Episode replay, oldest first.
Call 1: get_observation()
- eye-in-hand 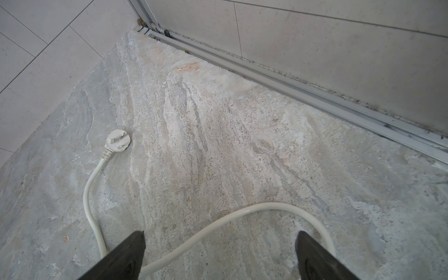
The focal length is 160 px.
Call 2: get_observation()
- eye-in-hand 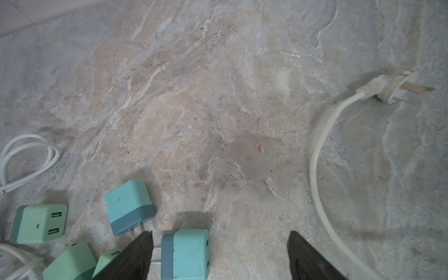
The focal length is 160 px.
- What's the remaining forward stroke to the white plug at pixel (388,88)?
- Approximately 4.2 in.
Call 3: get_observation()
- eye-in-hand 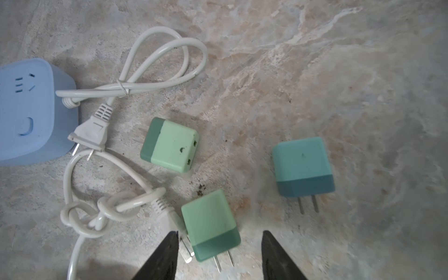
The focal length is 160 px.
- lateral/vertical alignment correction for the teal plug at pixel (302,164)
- Just 3.0 in right and 0.7 in up.
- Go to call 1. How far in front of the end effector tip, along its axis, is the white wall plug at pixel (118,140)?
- Roughly 6.5 in.
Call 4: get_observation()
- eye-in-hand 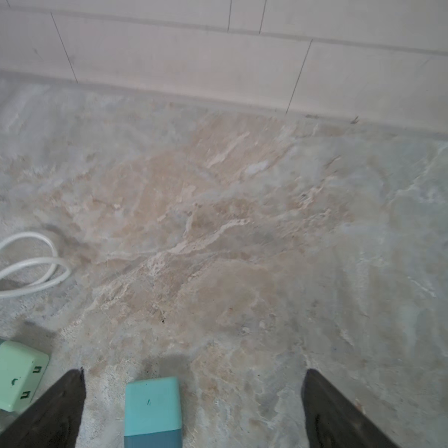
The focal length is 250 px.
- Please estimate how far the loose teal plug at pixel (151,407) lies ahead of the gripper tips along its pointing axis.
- The loose teal plug at pixel (151,407) is 2.1 in ahead.
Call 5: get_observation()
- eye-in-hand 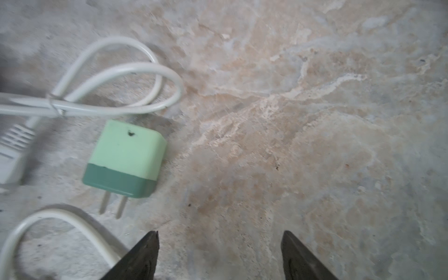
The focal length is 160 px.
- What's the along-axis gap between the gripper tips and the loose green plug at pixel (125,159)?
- 1.3 in from the fingertips.
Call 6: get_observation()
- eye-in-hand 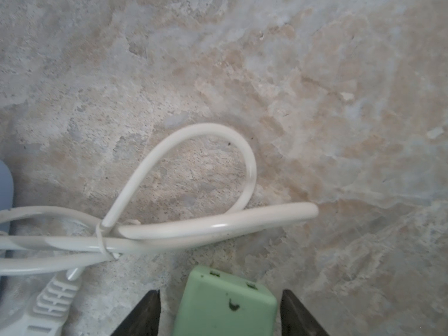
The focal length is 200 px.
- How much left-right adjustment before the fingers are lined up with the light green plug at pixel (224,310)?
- Estimate: 0.2 in right.
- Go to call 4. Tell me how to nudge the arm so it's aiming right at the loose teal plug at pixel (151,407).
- Shift 0.9 in left and 3.9 in down.
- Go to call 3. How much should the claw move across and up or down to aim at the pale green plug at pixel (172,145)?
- Move the gripper 1.5 in left and 1.0 in up.
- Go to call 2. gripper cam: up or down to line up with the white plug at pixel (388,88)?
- Nudge it up.
